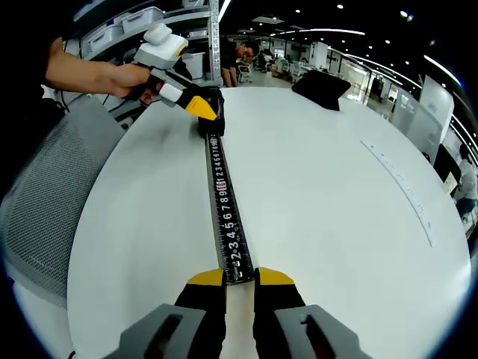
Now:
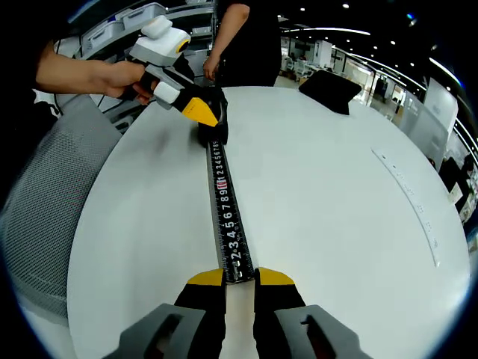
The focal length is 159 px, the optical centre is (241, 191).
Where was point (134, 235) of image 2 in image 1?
[138, 218]
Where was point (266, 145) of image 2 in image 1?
[260, 138]
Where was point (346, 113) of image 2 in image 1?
[337, 109]
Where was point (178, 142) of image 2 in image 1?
[179, 137]
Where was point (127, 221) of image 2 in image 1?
[131, 206]
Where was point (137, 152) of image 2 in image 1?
[140, 147]
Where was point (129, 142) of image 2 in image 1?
[132, 138]
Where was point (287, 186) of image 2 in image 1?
[280, 172]
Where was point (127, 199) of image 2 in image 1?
[132, 187]
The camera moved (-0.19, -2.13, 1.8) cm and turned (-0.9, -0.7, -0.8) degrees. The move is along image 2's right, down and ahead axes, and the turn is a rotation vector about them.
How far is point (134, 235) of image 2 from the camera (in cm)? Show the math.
In image 1: (138, 218)
Lens distortion: too large to triangulate
Estimated depth ≈ 14.1 cm
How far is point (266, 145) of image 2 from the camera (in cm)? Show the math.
In image 1: (260, 138)
Lens distortion: small
Without the rotation = (260, 138) rotated by (0.9, 0.7, 0.8) degrees = (263, 135)
Parallax in y = 135 - 145 = -10 px
Pixels from centre = 135 - 191 = -56 px
Depth = (focal length · move down - pixels from centre · move ahead) / parallax = (159 · (-2.13) - (-56) · 1.8) / (-10) = (-338.67 - (-100.8)) / (-10) = -237.87 / (-10) = 23.8 cm
